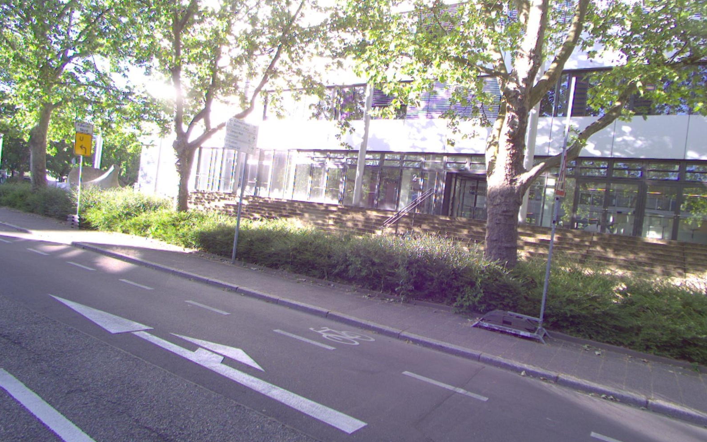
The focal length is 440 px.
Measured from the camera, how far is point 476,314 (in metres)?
8.02

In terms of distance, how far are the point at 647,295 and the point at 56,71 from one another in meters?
23.1

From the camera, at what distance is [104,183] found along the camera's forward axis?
1835cm

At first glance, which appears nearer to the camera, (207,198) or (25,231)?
(25,231)

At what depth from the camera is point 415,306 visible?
8550 millimetres

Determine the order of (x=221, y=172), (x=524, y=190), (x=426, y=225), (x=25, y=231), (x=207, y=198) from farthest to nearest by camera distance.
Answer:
(x=221, y=172) → (x=207, y=198) → (x=426, y=225) → (x=25, y=231) → (x=524, y=190)

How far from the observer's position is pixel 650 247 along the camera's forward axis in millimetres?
13649

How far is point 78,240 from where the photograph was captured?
42.0 feet

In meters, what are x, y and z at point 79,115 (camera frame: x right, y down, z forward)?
(-13.56, -5.04, 22.33)

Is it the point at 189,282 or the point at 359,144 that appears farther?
the point at 359,144

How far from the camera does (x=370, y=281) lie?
9.42 meters

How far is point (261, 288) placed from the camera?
8875 mm

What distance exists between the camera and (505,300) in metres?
7.85

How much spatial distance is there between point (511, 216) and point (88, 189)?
54.8 ft

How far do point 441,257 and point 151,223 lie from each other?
31.2 ft

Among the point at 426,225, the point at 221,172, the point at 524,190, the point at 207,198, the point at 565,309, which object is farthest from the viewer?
the point at 221,172

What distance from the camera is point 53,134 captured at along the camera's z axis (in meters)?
21.0

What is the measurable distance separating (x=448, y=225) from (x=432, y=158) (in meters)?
10.4

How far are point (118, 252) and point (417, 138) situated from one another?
1587cm

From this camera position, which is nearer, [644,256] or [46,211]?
[644,256]

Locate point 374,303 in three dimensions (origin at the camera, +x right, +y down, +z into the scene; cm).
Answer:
(42, 155, 864)

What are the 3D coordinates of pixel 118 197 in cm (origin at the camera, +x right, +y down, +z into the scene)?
(-812, -80, 1555)

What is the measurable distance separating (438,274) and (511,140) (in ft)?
9.44
